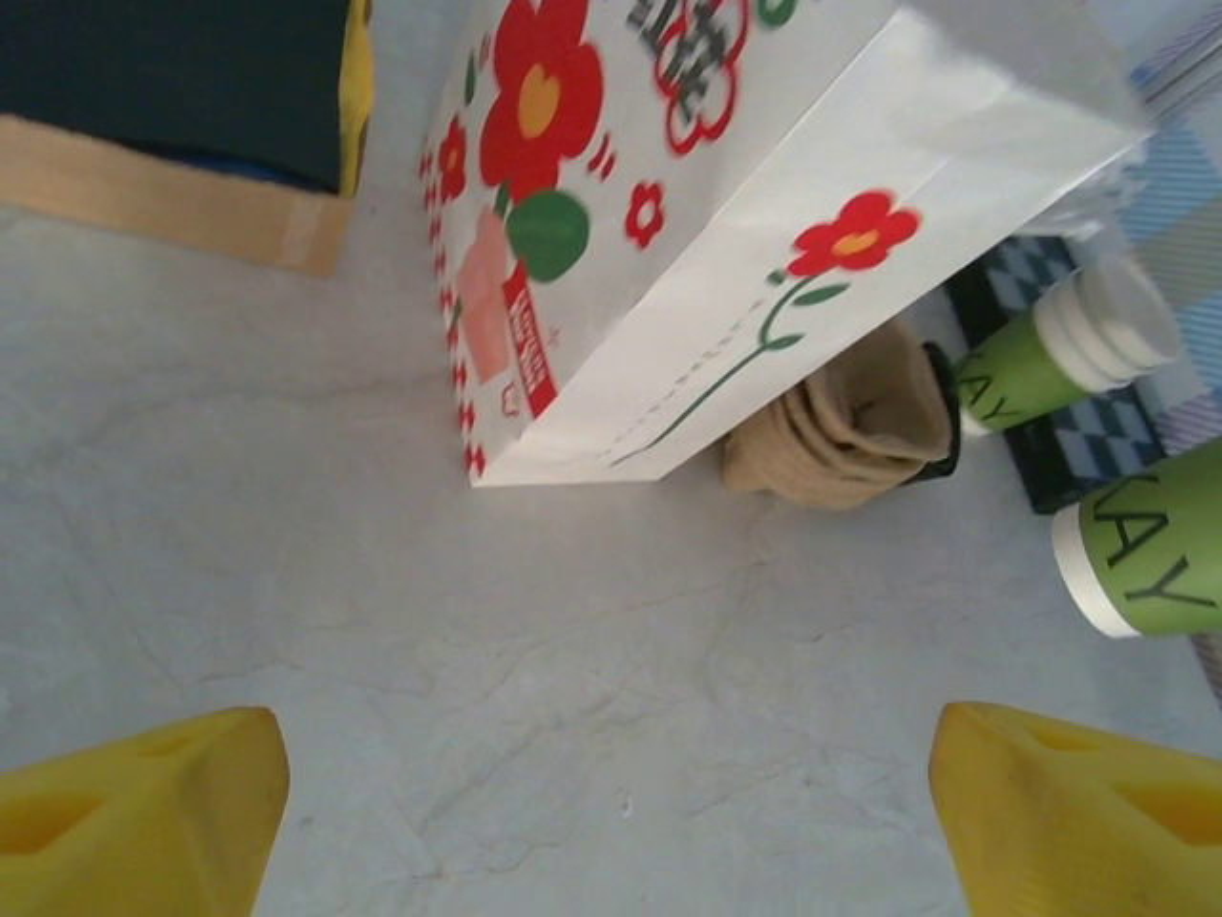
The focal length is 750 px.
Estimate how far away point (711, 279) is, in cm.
23.8
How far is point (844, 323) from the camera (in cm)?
28.3
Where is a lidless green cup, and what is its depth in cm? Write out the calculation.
Pixel: (1138, 545)
Opposite edges: (1137, 476), (1137, 635)
Apparent size = 635 − 476 = 159 px
Real size ≈ 6.7 cm
Distance from the camera = focal length × real size / apparent size = 750 × 6.7 / 159 = 31.6 cm
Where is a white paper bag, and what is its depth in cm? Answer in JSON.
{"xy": [684, 195], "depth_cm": 22.0}
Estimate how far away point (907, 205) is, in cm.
22.1
